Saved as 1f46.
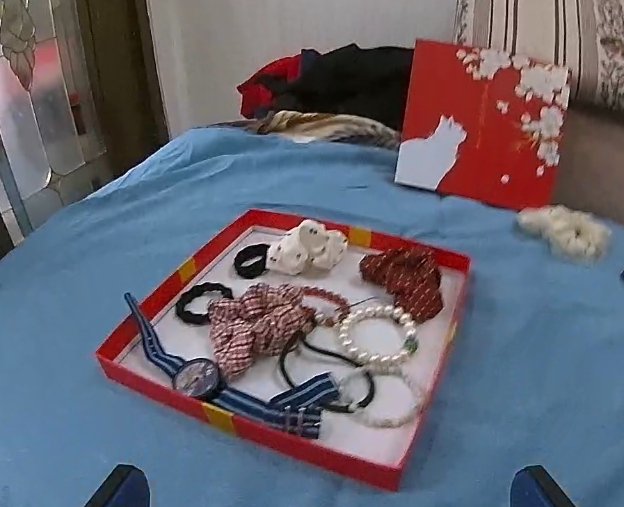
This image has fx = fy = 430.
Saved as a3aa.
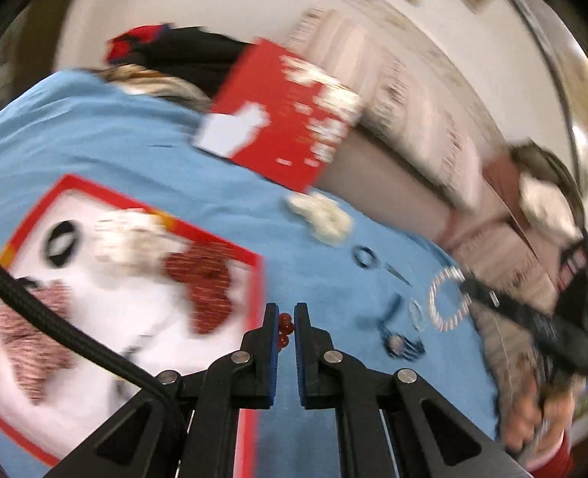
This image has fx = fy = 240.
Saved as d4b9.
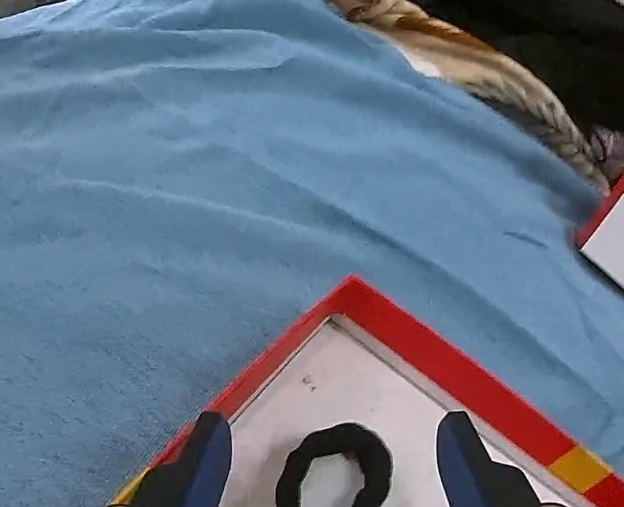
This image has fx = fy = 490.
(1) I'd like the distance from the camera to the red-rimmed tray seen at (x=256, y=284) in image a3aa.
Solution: The distance between the lens and the red-rimmed tray seen at (x=256, y=284) in image a3aa is 24.0 cm.
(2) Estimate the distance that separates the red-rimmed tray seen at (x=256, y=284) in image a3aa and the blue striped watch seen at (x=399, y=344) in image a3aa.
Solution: As the crow flies, the red-rimmed tray seen at (x=256, y=284) in image a3aa to the blue striped watch seen at (x=399, y=344) in image a3aa is 25.8 cm.
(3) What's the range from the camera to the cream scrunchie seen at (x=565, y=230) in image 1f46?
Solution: The cream scrunchie seen at (x=565, y=230) in image 1f46 has a depth from the camera of 45.6 cm.
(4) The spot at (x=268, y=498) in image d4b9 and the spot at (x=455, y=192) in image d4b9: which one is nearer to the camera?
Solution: The nearer to the camera, of the spot at (x=268, y=498) in image d4b9 and the spot at (x=455, y=192) in image d4b9, is the spot at (x=268, y=498) in image d4b9.
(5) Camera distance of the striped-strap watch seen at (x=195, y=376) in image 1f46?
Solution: The range from the camera to the striped-strap watch seen at (x=195, y=376) in image 1f46 is 30.5 cm.
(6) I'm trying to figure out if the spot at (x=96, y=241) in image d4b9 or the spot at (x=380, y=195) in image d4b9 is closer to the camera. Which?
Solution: Depth-wise, of the spot at (x=96, y=241) in image d4b9 and the spot at (x=380, y=195) in image d4b9, the nearer is the spot at (x=96, y=241) in image d4b9.
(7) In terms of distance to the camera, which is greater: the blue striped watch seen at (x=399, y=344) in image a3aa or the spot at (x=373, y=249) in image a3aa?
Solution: Ranking the blue striped watch seen at (x=399, y=344) in image a3aa and the spot at (x=373, y=249) in image a3aa by depth, the farther comes out as the spot at (x=373, y=249) in image a3aa.
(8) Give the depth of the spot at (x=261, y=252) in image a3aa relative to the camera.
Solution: The depth of the spot at (x=261, y=252) in image a3aa is 29.9 cm.
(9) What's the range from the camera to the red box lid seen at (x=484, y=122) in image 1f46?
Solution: The red box lid seen at (x=484, y=122) in image 1f46 is at a depth of 55.8 cm.
